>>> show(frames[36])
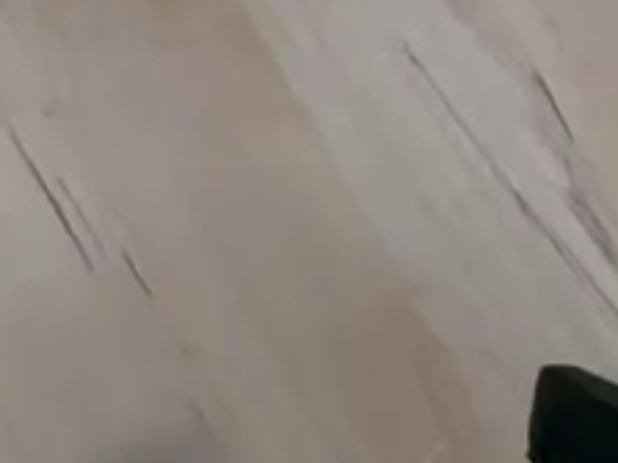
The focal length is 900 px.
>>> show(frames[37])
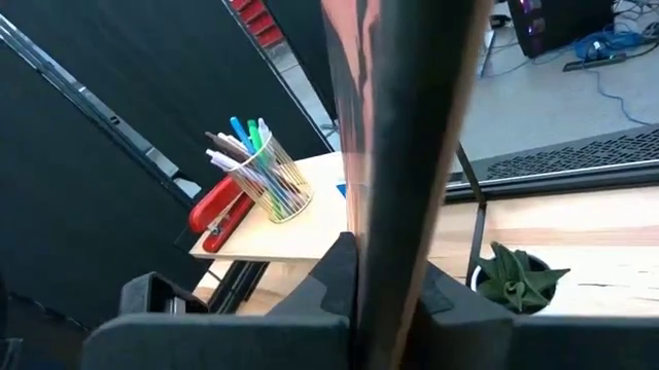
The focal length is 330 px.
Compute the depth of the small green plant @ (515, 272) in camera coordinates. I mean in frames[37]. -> 11.8 inches
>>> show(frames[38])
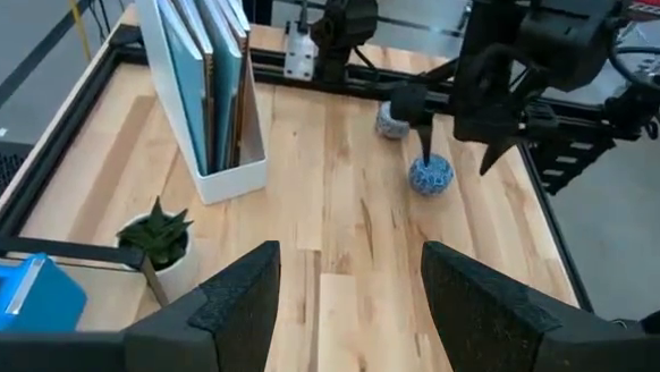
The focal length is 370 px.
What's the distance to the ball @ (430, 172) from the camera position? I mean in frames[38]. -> 21.6 inches
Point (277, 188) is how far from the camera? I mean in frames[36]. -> 7.2 inches
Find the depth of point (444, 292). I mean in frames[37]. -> 2.6 inches
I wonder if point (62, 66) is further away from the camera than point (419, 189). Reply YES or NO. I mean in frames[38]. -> YES
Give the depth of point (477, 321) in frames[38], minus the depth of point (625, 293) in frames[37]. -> -9.4 inches
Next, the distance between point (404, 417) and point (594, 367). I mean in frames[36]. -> 1.6 inches
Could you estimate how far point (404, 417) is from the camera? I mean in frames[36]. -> 7.3 inches
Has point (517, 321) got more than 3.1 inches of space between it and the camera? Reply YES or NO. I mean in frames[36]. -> YES
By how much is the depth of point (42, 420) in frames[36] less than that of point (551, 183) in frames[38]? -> 27.4 inches
